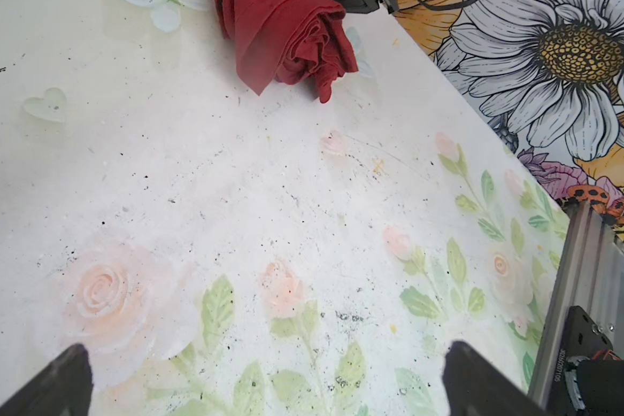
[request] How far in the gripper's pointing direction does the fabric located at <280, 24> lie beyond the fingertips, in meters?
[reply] 0.328 meters
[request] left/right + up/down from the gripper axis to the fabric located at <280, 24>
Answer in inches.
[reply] right by 0.6 inches and up by 1.5 inches
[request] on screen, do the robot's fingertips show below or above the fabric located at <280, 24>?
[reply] below
